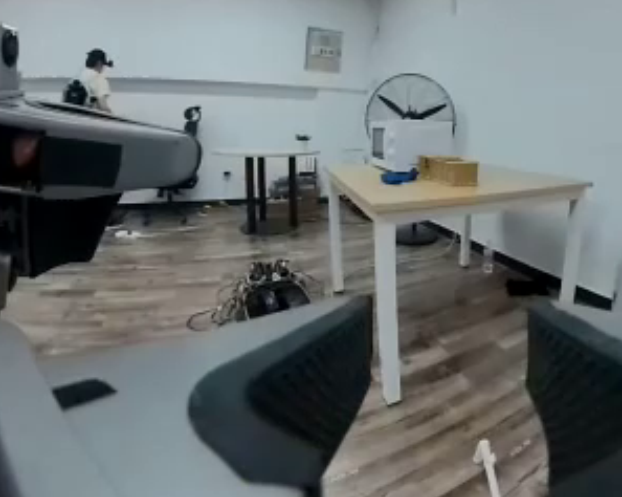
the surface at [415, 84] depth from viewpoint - 2.17 m
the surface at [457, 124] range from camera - 2.19 m
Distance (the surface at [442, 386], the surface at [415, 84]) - 2.09 m
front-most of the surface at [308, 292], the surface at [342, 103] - the surface at [308, 292]
